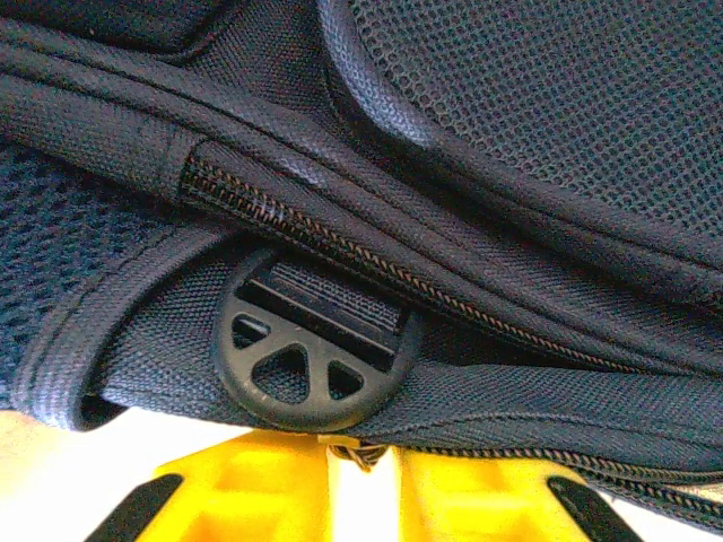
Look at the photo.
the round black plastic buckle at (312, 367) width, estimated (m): 0.03
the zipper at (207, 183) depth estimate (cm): 8
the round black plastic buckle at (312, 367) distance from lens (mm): 69
